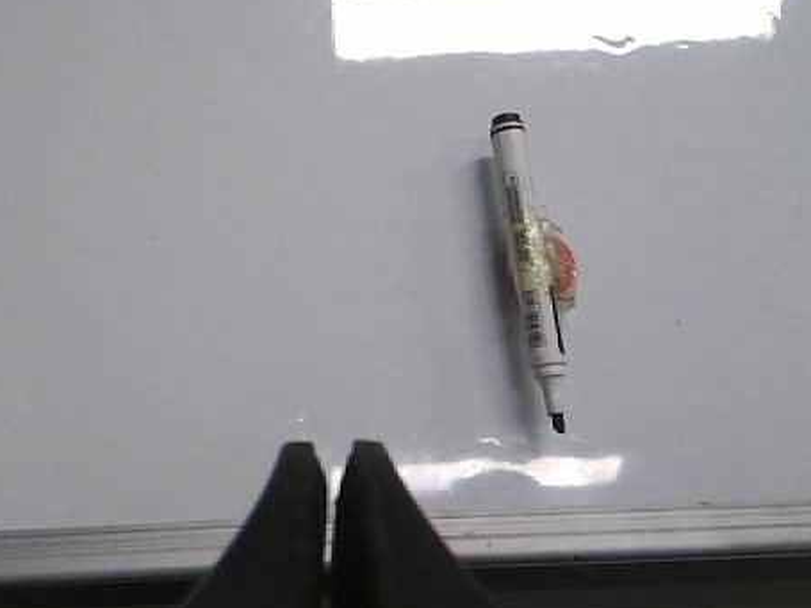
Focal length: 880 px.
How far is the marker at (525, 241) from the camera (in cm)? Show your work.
Real size ~ 13.5 cm
Edges: (500, 115), (563, 432)
Apparent size = sqrt((563 - 500)**2 + (432 - 115)**2) = 323 px
Depth = focal length * real size / apparent size = 880 * 13.5 / 323 = 36.8 cm
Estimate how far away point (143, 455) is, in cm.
34.6
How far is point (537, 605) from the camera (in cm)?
35.7
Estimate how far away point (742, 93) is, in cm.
41.6
